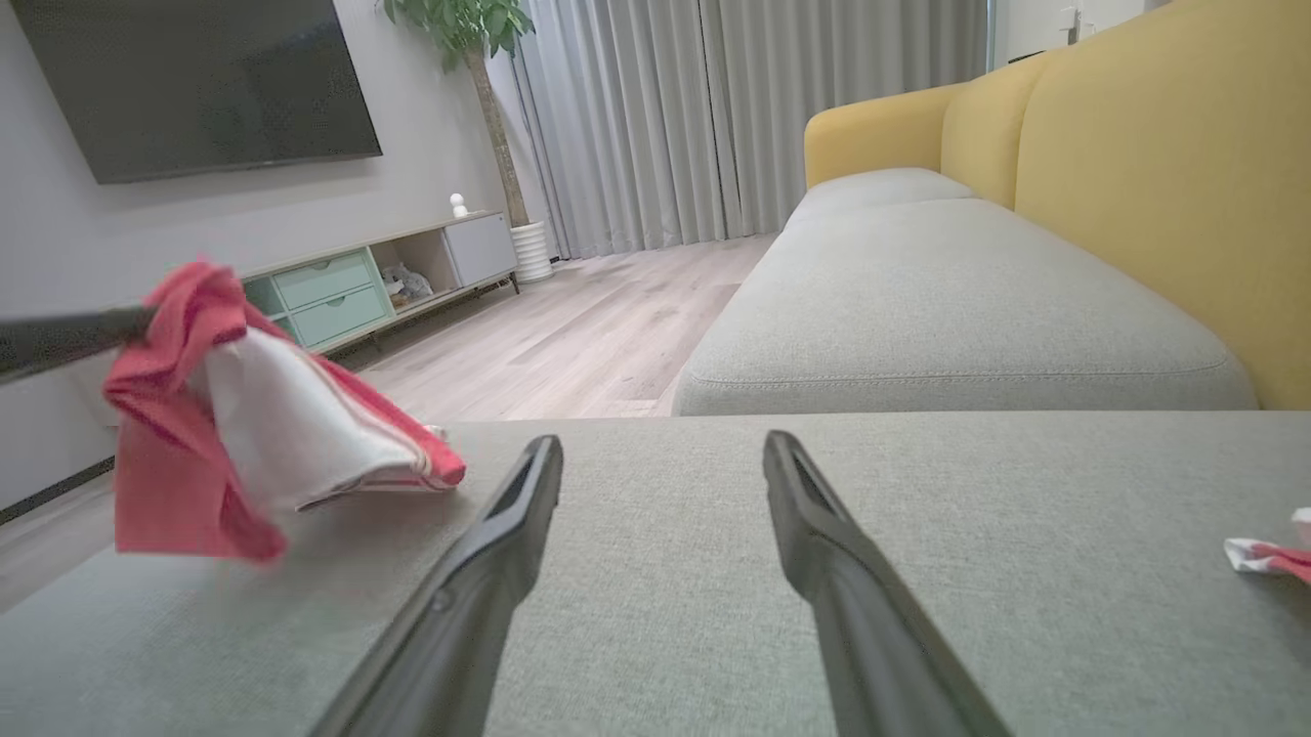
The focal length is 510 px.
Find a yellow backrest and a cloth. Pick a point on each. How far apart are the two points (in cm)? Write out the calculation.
Yellow backrest: pixel (1163, 172), depth ≈ 60.0 cm
Cloth: pixel (257, 433), depth ≈ 25.2 cm
Difference across the image ≈ 89.1 cm
Depth difference = 60.0 − 25.2 = 34.8 cm
Straight-line distance = √(difference across the image² + depth difference²) = √(89.1² + 34.8²) = 95.7 cm
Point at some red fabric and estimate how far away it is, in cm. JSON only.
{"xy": [184, 515], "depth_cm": 24.1}
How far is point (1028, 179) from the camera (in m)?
1.13
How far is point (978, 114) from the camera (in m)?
1.55
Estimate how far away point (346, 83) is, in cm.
226.1
